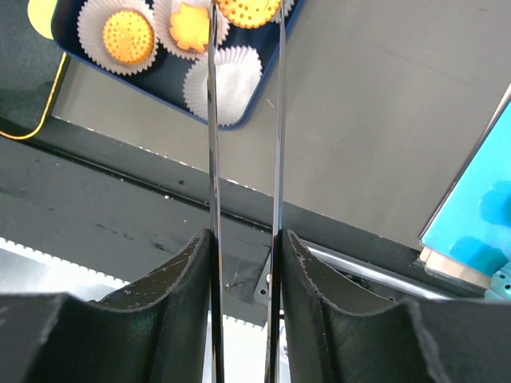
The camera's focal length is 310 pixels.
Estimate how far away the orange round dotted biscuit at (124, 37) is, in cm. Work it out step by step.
Actual span ≈ 4.9 cm
Edges: (103, 37), (153, 37)
Apparent span = 153 − 103 = 50 px
Depth = focal length × actual span ÷ apparent span = 310 × 4.9 ÷ 50 = 30.4 cm
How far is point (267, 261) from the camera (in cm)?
35.5
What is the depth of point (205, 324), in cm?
11.3
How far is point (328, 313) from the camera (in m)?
0.060
